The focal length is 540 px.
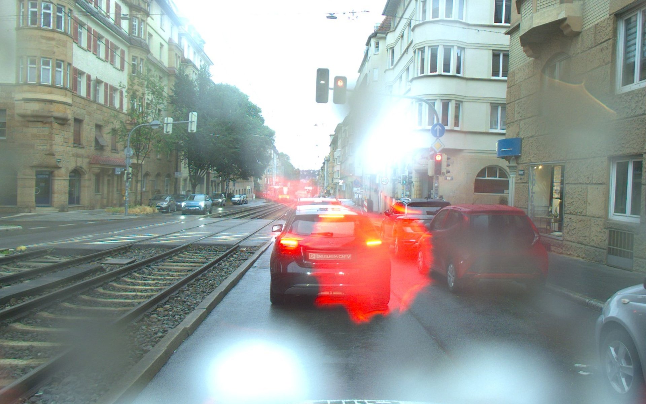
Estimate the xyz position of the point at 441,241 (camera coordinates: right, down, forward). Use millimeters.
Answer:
(2124, 757, 10169)

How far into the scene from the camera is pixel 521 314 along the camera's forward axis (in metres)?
8.92

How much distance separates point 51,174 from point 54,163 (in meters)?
1.24

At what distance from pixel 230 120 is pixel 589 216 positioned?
47.6 metres

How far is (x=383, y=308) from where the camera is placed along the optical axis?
7.64 m

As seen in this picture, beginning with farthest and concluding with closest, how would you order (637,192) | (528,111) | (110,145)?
(110,145)
(528,111)
(637,192)

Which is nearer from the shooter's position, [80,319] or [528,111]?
[80,319]

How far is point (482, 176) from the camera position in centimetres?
3938

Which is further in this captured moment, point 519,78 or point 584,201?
point 519,78

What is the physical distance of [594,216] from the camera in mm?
13360

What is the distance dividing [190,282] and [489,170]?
3285 centimetres

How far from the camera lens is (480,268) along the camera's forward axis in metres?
9.06

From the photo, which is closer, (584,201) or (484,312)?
(484,312)

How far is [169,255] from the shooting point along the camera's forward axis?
14454 millimetres

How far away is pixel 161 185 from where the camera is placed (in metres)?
58.5

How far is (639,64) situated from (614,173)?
7.88 ft

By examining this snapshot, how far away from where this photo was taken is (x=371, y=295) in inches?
298

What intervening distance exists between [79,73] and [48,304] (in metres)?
34.2

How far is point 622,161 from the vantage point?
12747 millimetres

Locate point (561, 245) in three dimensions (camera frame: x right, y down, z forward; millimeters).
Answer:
(6458, 1228, 15033)

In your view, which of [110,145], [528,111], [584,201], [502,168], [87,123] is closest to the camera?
[584,201]

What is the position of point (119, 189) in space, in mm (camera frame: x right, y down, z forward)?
(-17740, -756, 46073)

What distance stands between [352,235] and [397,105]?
125 ft
